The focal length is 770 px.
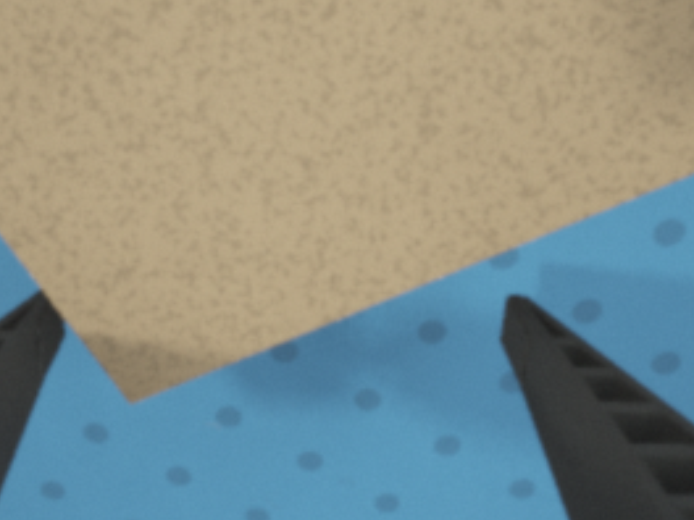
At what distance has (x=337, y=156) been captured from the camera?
0.126 meters

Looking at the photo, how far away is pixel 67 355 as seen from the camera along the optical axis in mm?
200

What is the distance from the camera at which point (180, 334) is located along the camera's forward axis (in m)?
0.143

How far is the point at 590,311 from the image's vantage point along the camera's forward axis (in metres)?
0.196

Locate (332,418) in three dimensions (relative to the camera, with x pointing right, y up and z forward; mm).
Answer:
(-4, -43, 212)

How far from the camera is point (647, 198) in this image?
0.181 meters

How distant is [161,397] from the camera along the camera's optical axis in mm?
207

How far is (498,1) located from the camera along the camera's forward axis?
0.114 m

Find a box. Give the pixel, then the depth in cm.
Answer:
(369, 27), 11.5 cm

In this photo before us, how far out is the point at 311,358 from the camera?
0.662ft
